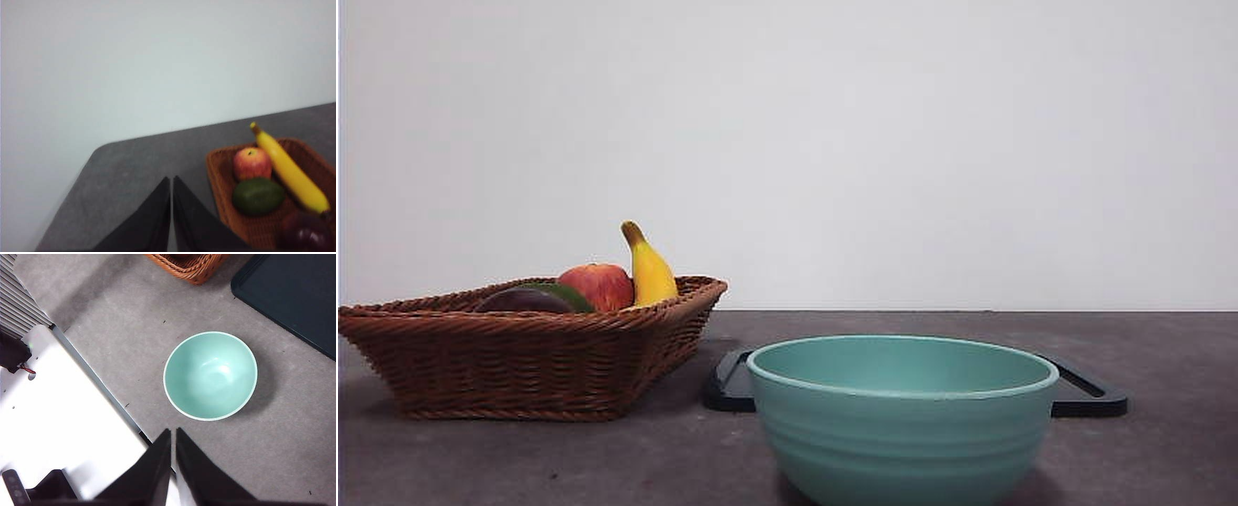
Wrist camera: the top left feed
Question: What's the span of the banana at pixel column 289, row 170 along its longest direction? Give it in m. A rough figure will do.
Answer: ~0.18 m

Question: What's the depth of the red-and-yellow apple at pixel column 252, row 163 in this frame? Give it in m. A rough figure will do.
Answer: ~0.41 m

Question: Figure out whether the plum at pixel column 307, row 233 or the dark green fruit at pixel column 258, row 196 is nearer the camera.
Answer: the plum

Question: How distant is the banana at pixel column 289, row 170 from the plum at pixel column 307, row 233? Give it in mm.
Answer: ~142 mm

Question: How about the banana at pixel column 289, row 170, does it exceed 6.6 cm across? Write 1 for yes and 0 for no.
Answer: 0

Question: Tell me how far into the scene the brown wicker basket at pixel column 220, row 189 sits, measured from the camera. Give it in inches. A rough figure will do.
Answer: ~15 in

